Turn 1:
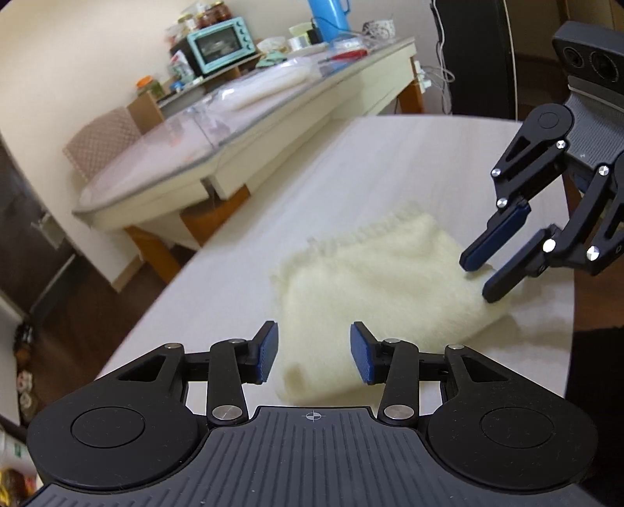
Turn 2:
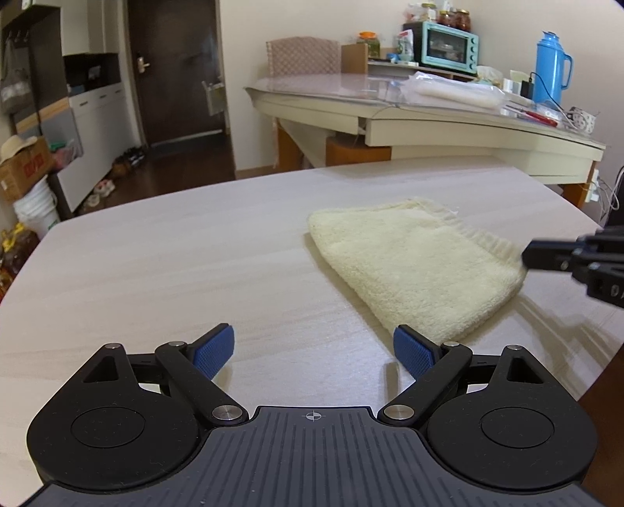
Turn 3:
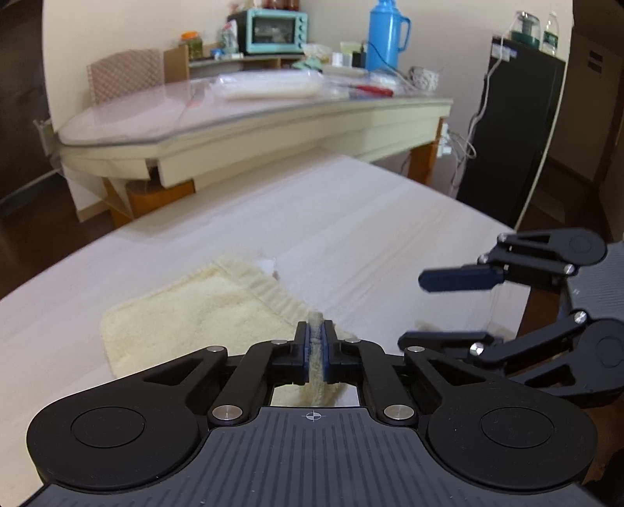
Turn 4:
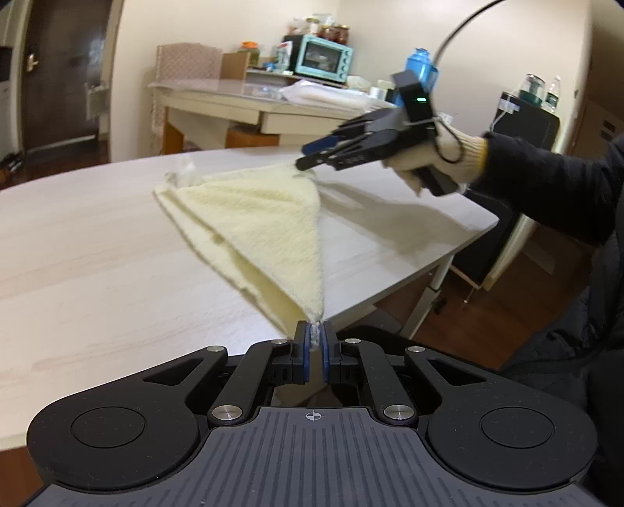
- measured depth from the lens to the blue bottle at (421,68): 1.053 metres
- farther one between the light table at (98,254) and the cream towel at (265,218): The cream towel
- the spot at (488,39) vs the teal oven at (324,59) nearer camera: The spot at (488,39)
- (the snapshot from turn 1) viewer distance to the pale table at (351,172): 0.360 metres
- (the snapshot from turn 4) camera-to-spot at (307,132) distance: 0.567 metres
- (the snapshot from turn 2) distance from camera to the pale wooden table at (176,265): 0.237 metres
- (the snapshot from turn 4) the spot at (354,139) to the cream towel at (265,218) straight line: 0.165 metres
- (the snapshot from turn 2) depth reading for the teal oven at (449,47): 1.326 metres
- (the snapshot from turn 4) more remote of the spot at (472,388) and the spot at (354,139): The spot at (354,139)
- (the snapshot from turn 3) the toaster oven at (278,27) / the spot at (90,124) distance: 1.528 metres
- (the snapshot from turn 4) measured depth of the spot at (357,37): 1.669 metres
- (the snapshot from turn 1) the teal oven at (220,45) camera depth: 1.394 metres
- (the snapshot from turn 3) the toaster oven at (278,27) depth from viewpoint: 1.365 metres
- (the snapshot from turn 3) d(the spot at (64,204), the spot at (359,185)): 2.267 metres
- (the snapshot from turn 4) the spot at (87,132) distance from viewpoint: 2.098 metres
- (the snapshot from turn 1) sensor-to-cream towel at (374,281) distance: 0.210 metres
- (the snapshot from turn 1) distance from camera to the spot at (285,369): 0.191 metres
